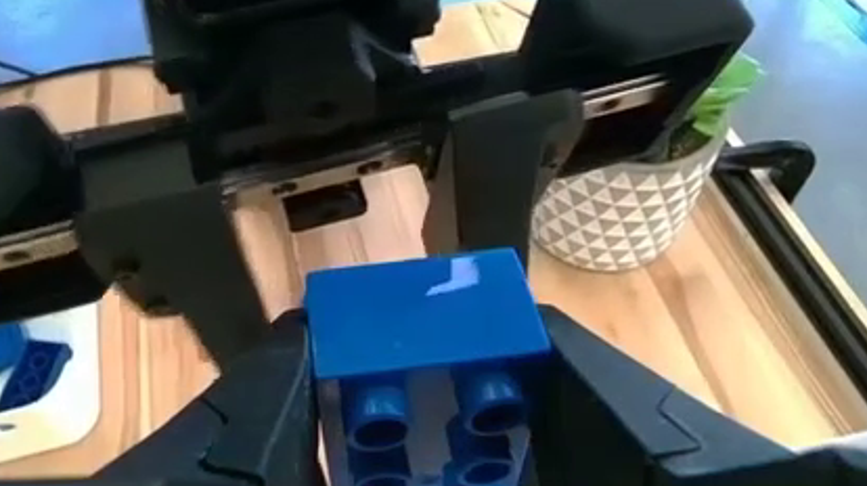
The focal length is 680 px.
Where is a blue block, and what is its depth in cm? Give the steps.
Position in the image: (428, 334)
Edges: (324, 427), (523, 399)
Span in pixels = √((523 − 324)² + (427 − 399)²) = 201 px
Real span ≈ 2.8 cm
Distance = focal length × real span / span in pixels = 680 × 2.8 / 201 = 9.5 cm
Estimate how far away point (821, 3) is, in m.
2.119
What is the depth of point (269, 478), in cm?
6.8
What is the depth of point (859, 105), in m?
1.832
